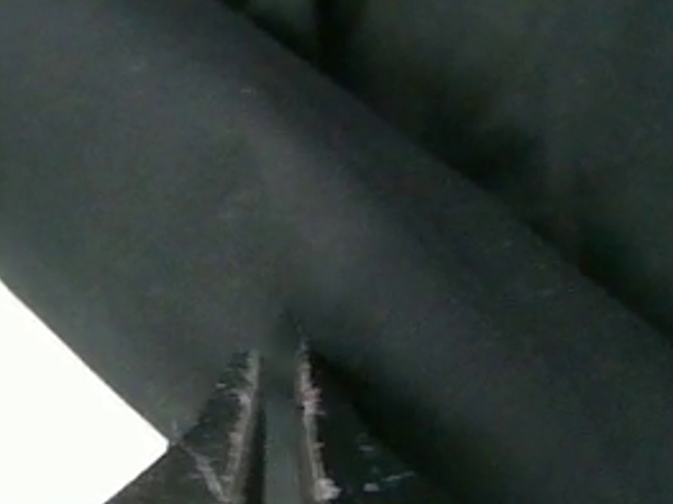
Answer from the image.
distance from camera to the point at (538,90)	6 inches
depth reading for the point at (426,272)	5 inches
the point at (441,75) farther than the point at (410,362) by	1 inch
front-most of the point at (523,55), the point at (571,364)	the point at (571,364)
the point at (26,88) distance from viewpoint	7 inches
